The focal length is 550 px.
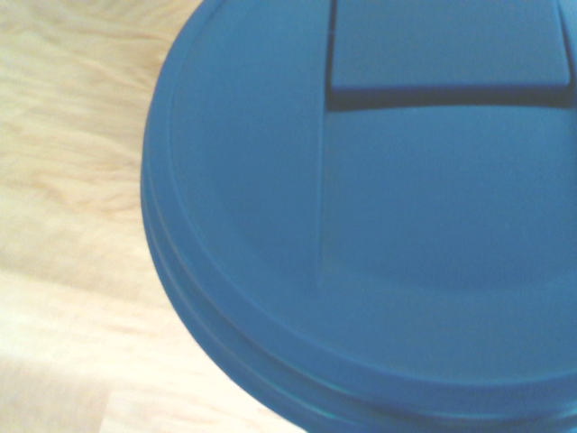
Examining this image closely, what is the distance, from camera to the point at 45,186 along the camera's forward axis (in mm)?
396

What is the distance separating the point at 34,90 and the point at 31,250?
116 mm

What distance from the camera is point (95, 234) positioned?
0.40 meters

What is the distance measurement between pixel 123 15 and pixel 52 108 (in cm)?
8.8

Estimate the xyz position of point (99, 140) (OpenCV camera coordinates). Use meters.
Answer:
(-0.140, -0.052, 0.405)

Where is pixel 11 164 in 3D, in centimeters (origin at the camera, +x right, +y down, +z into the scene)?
(-19.9, -3.4, 39.4)

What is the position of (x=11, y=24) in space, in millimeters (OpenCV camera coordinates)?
(-205, -138, 406)

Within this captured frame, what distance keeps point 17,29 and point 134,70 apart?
0.291ft

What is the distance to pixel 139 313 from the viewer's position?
0.40 m

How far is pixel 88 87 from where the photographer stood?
0.41 meters

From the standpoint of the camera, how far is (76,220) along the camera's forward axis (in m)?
0.40

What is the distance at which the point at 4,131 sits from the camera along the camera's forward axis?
0.40 meters

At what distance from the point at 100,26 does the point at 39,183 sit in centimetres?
12.6

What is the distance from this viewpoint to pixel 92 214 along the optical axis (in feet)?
1.31

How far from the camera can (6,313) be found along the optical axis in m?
0.38

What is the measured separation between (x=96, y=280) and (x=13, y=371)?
81mm

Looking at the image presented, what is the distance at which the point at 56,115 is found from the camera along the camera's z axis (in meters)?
0.40
